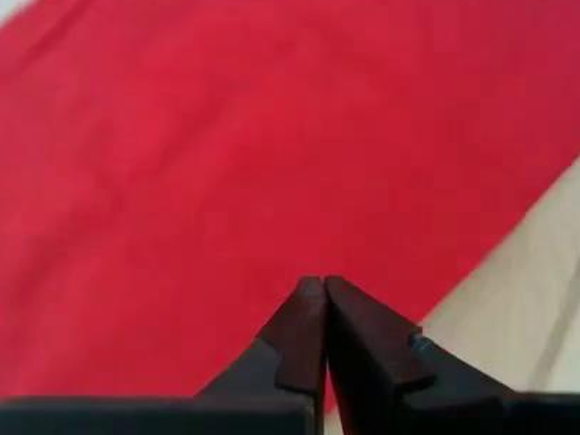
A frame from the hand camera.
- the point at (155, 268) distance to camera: 0.18 m
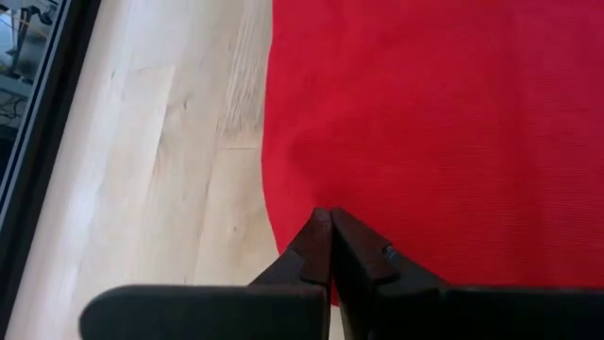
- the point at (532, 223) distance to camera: 0.10 m
